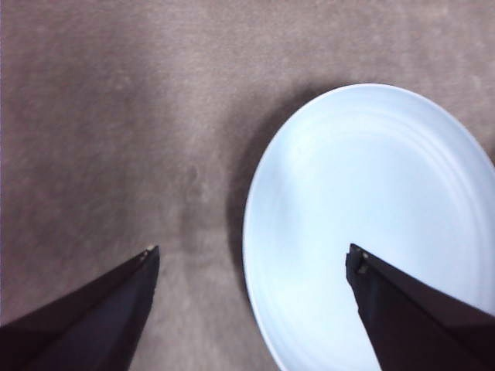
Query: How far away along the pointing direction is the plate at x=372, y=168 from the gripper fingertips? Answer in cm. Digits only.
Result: 11.5
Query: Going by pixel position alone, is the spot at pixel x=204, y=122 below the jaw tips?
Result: no
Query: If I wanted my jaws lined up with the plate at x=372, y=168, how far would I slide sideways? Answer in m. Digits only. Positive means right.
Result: 0.081
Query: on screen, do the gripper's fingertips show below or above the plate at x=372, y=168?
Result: below
